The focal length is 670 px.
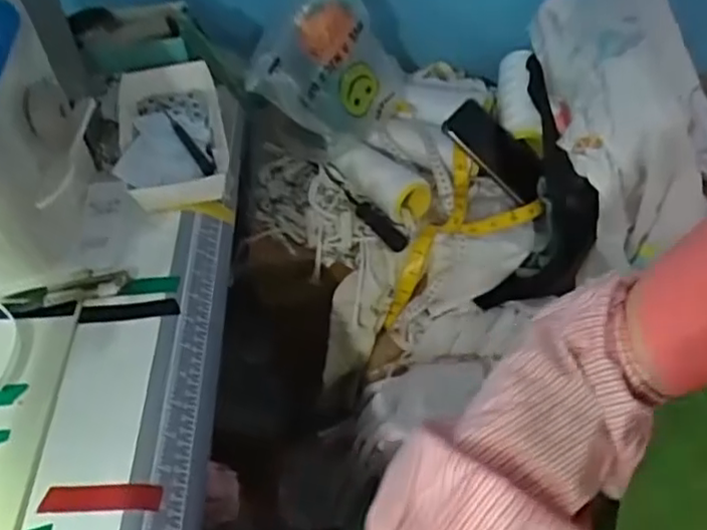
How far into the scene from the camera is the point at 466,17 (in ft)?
3.050

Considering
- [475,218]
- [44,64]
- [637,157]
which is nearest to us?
[44,64]

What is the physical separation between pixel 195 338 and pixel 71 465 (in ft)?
0.418

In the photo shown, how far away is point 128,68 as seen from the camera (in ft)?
2.372

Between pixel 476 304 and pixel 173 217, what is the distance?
42.9 centimetres

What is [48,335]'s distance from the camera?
52.6cm

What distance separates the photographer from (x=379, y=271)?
0.810 metres

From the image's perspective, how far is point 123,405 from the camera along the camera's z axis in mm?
477

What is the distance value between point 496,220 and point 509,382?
1.427 feet

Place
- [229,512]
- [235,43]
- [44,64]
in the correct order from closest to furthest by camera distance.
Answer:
[44,64] → [229,512] → [235,43]

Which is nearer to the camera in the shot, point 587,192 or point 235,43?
point 587,192

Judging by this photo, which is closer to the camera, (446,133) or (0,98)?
(0,98)

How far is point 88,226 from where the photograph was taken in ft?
1.969

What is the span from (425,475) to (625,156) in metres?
0.486

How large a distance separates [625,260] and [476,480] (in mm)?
541

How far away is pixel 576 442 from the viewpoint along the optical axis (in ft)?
1.246

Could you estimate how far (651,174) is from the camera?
29.33 inches

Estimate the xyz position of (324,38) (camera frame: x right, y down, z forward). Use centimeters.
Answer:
(-3.5, -27.4, 80.8)

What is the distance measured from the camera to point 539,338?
40.8 centimetres

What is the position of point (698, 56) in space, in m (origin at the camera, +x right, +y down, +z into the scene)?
(0.529, -0.320, 1.023)

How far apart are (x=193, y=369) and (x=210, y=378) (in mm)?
16

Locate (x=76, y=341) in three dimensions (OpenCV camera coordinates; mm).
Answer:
(-216, 60, 520)

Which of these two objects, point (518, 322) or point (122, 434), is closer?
point (122, 434)
